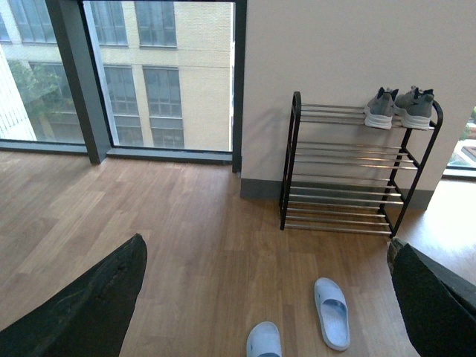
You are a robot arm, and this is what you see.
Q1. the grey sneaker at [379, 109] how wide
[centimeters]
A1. 8.9 centimeters wide.

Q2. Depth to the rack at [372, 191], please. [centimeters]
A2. I'd estimate 127.3 centimeters.

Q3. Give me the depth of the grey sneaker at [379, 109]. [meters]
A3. 0.940 meters.

